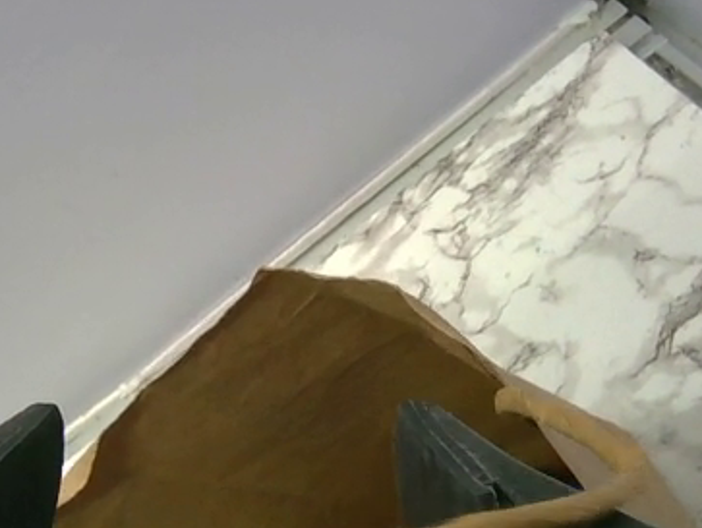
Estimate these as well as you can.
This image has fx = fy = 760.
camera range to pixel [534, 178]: 0.56 metres
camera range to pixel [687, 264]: 0.48 metres
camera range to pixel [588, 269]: 0.51 metres
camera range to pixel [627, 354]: 0.47 metres
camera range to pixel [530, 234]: 0.54 metres
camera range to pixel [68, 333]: 0.65 metres
